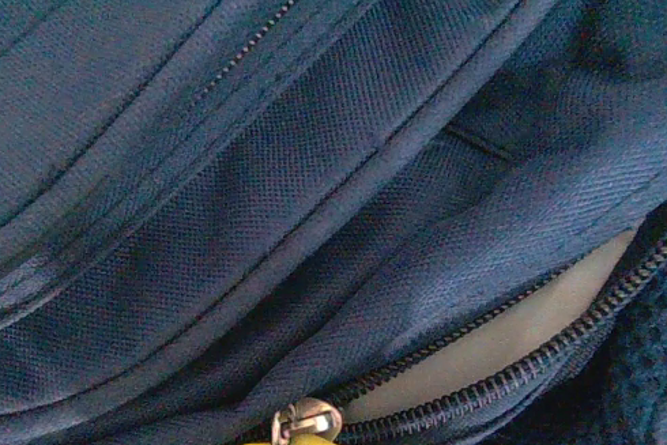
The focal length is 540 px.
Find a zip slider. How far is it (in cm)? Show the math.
Pixel: (309, 415)
Edge pixels: (271, 438), (338, 411)
Size in the image = √((338 − 271)² + (438 − 411)²) = 72 px
Real size ≈ 1.3 cm
Depth = focal length × real size ÷ size in the image = 540 × 1.3 ÷ 72 = 9.8 cm
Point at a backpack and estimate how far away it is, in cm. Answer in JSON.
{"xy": [301, 229], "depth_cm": 9.8}
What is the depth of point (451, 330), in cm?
10.4
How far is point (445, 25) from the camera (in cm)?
9.3
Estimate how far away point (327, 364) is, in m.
0.098
